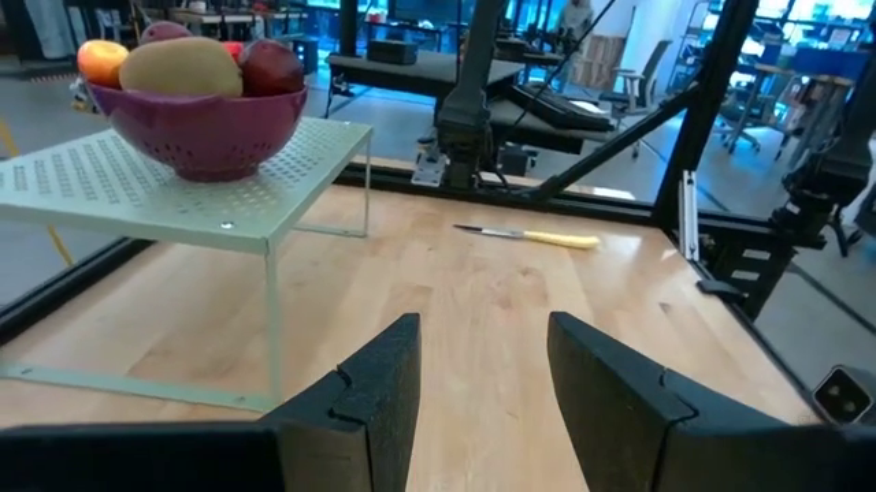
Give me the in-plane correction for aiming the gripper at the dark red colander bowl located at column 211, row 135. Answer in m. 0.164 left, 0.027 up
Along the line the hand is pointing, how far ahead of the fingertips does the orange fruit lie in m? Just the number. 0.207
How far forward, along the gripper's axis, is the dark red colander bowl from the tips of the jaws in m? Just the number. 0.204
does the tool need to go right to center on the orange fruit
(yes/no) No.
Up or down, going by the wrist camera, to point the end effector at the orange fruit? up
